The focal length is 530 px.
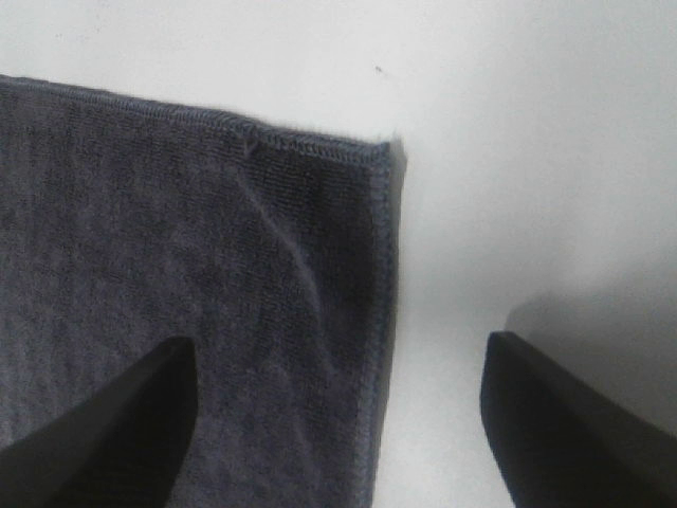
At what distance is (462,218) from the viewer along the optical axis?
128 millimetres

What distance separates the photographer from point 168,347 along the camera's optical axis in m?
0.108

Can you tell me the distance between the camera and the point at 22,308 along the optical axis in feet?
0.868

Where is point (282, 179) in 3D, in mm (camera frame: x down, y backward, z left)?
(-17, -155, 16)

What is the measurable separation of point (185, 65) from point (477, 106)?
10.2 centimetres

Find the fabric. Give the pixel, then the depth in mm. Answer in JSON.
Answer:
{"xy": [279, 239], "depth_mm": 160}

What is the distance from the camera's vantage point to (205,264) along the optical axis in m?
0.183

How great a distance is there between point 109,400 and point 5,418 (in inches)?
10.00

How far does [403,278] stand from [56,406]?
0.666ft

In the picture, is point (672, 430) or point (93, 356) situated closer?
point (672, 430)

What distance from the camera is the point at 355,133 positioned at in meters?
0.142

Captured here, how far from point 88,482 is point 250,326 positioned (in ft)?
0.335

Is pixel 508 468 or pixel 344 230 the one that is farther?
pixel 344 230

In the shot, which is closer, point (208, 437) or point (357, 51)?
point (357, 51)

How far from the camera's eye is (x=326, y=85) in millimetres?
146

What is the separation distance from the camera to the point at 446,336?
13.4cm

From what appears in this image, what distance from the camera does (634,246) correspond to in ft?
0.361

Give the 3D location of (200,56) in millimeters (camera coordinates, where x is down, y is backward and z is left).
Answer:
(-58, -172, 45)
